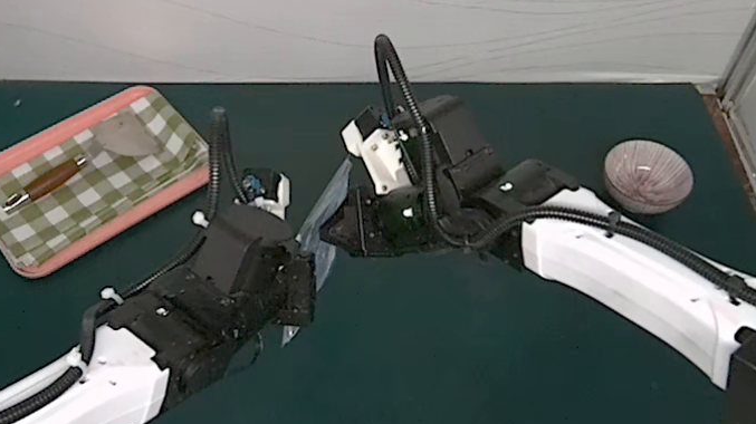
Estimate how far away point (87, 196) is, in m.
1.101
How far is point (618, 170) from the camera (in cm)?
109.8
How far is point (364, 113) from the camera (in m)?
0.812
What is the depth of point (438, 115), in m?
0.680
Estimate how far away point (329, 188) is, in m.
0.876
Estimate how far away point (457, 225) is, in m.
0.655
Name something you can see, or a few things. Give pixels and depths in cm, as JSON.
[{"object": "wooden handled spatula", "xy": [123, 132], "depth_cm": 115.7}, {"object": "striped ceramic bowl", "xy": [646, 176], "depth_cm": 111.6}, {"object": "pink tray", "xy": [46, 200], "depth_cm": 109.2}, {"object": "green checkered cloth", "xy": [106, 169], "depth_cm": 113.2}]
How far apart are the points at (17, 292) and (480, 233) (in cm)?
63.7
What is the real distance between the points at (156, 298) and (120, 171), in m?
0.517
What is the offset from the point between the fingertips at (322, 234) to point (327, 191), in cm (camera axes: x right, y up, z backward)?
0.6, 4.5, -1.6
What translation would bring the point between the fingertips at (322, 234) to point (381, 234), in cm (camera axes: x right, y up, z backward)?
5.5, 0.8, 9.4
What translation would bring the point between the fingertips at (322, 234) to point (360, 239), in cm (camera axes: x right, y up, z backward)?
3.4, 0.5, 10.5
